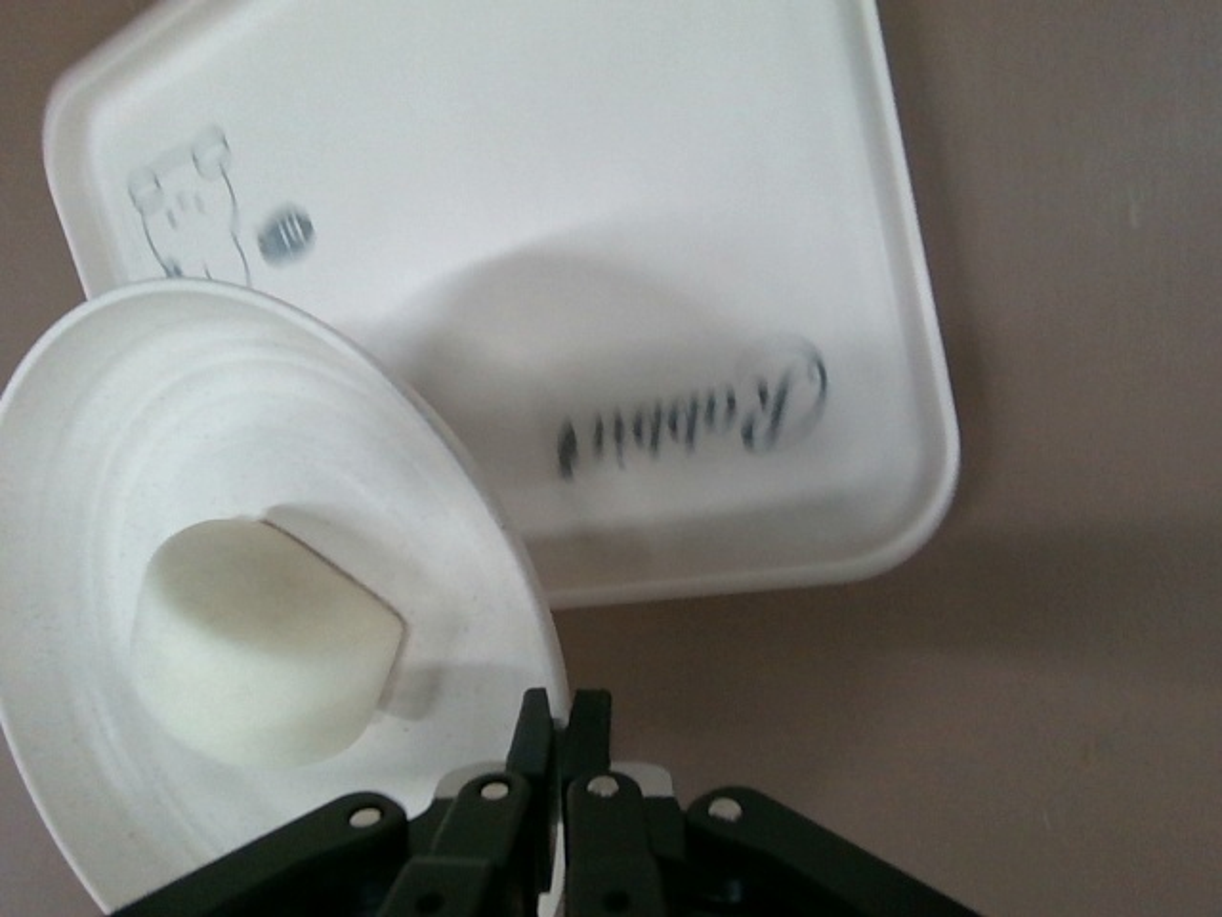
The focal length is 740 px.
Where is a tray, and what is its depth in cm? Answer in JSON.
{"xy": [575, 172], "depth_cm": 20.7}
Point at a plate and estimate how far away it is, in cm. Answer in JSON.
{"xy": [115, 440], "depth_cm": 21.2}
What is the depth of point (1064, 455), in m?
0.17
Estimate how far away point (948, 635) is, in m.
0.19
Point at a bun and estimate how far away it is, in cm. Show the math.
Pixel: (258, 640)
Edge pixels: (146, 579), (365, 725)
Apparent size = √((365 − 146)² + (725 − 579)²) = 263 px
True size ≈ 6.4 cm
Distance from the camera = focal length × true size ÷ apparent size = 740 × 6.4 ÷ 263 = 18.0 cm
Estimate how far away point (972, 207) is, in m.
0.17
